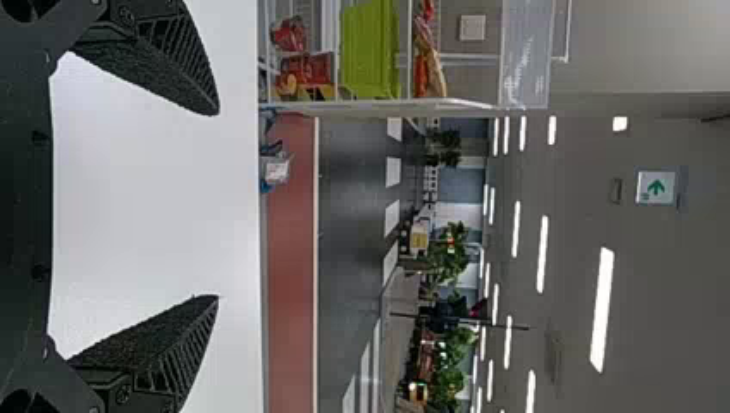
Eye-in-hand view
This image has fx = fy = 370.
What is the depth value of the dimmer grey ceiling at <661, 284>? Measure in feet.
Answer:
9.3 ft
distance camera the surface at <443, 353>
Measure in feet.
Answer:
33.0 ft
how far away is the surface at <477, 80> from the camera in this shot
Measure in feet.
Answer:
6.4 ft
Identify whichever of the surface at <608, 358> and the surface at <670, 363> lies farther from the camera.
Answer:
the surface at <608, 358>
Camera distance of the surface at <315, 384>? Measure in feet.
Answer:
11.0 ft
Checking: how far is the surface at <71, 138> from my camera right now? Measure in feet.
Answer:
0.9 ft
Compute the norm of the vector from the surface at <670, 363> to the dimmer grey ceiling at <661, 284>. Measure in feet.
Answer:
1.9 ft
